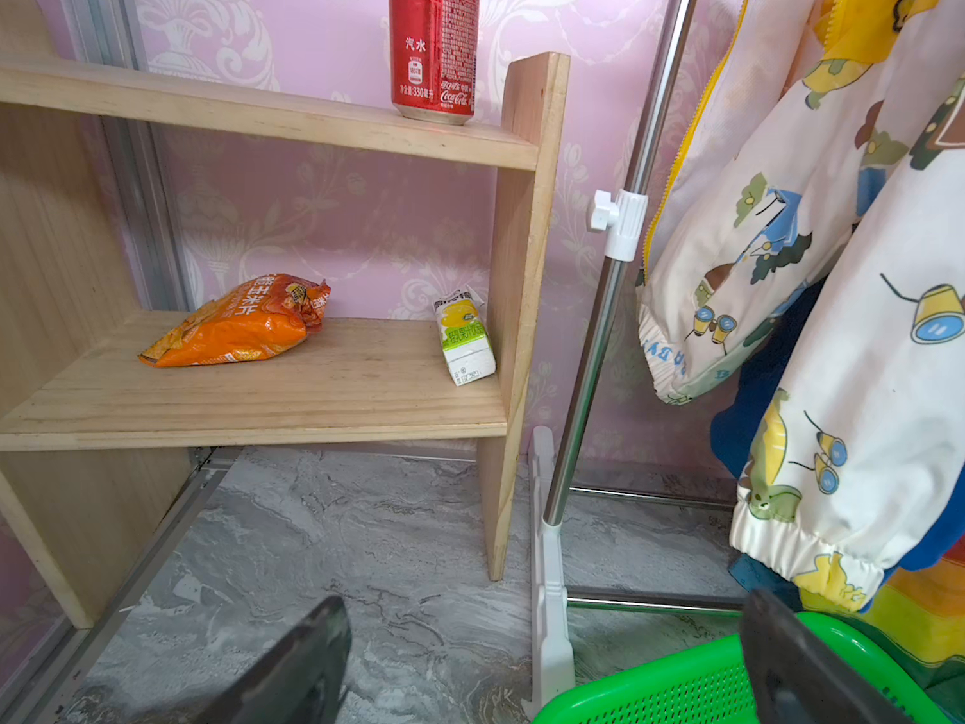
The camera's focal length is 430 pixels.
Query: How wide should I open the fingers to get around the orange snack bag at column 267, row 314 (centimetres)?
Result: Around 6.5 centimetres, I'd say.
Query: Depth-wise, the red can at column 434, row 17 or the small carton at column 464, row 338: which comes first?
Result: The red can is closest.
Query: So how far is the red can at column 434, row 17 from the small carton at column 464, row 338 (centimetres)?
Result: ~23.2 centimetres
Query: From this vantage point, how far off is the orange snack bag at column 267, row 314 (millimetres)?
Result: I'd estimate 387 millimetres.
